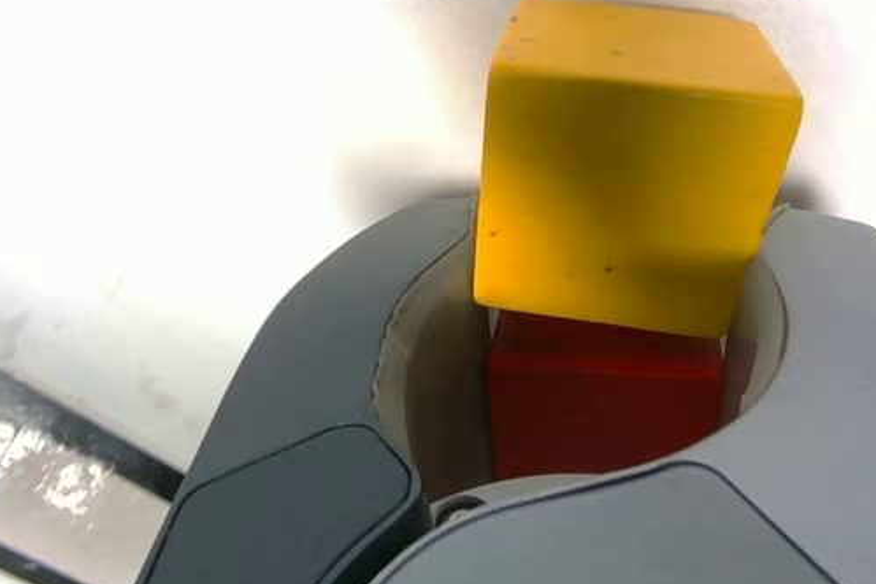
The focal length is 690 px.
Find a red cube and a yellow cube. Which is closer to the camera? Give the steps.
Red cube: pixel (590, 398), depth ≈ 11.3 cm
Yellow cube: pixel (641, 127), depth ≈ 8.9 cm
Depths: 8.9 < 11.3
Closer: yellow cube
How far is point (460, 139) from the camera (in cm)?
14.2
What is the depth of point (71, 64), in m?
0.142
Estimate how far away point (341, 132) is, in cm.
14.4
